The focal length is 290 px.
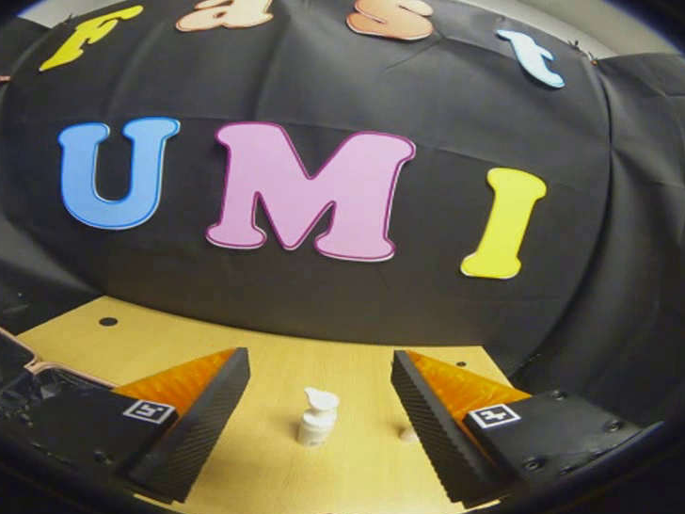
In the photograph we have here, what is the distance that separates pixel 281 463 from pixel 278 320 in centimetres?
38.4

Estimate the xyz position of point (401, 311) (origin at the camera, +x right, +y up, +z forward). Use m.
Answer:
(0.136, -0.140, 0.636)

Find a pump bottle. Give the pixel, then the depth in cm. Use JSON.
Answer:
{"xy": [316, 417], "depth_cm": 31.5}

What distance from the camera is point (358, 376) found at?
0.579 meters

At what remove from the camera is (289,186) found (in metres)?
0.503

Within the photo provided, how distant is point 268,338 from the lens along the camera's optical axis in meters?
0.649

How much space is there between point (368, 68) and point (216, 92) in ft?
0.976

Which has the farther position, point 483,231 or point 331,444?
point 483,231

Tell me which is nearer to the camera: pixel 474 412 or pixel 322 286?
pixel 474 412

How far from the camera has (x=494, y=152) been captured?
0.491 m

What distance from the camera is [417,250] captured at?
57.2cm

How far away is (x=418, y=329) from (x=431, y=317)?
1.92 inches

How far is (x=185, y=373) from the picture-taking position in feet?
0.335

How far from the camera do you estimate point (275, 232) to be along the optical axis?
540mm

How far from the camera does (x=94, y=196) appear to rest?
450 millimetres

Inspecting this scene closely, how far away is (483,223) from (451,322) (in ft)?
0.943

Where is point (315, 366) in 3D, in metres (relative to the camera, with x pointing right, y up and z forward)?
(-0.055, -0.275, 0.587)

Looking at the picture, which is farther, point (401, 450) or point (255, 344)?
point (255, 344)
